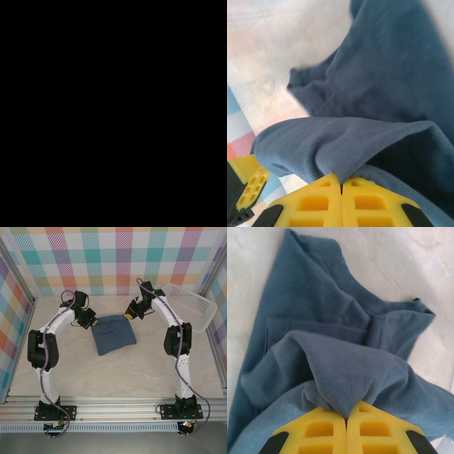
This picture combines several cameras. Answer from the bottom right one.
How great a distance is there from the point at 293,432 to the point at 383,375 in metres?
0.052

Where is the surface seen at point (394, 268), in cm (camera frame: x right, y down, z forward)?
(6.4, -8.4, 21.6)

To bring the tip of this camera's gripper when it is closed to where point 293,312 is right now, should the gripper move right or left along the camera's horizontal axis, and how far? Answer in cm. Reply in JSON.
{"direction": "left", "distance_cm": 4.4}

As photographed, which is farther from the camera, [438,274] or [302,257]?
[438,274]

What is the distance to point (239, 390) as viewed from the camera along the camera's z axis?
17.2cm

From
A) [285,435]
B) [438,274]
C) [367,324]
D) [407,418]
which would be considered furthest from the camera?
[438,274]

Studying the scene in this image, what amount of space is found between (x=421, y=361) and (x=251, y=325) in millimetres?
285

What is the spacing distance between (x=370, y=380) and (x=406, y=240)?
0.622 ft

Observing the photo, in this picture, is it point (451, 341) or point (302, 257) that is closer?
point (302, 257)

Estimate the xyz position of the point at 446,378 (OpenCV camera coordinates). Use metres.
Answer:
(0.244, 0.089, 0.419)

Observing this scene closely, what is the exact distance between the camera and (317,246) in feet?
0.515

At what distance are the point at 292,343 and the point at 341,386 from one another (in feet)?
0.225

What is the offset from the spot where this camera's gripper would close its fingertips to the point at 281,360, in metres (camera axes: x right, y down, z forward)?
(-0.049, -0.020, 0.051)

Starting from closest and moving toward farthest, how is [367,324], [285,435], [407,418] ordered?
[285,435] → [407,418] → [367,324]

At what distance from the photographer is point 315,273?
160 millimetres

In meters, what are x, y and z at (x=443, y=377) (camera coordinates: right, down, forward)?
(0.231, 0.082, 0.408)

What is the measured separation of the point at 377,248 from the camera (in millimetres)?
193

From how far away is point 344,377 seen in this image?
3.28 inches

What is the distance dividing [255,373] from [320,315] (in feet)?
0.254

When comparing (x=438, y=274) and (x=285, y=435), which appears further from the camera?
(x=438, y=274)

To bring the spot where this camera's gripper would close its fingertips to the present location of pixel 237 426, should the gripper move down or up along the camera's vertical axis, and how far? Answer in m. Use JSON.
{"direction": "down", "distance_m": 0.048}

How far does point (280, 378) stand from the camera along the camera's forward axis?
0.155 meters

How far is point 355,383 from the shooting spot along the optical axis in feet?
0.272

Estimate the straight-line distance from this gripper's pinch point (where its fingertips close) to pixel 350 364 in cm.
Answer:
2.4

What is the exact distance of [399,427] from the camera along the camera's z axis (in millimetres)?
64

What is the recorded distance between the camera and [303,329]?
0.168 meters

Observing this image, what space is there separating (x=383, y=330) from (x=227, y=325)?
0.159m
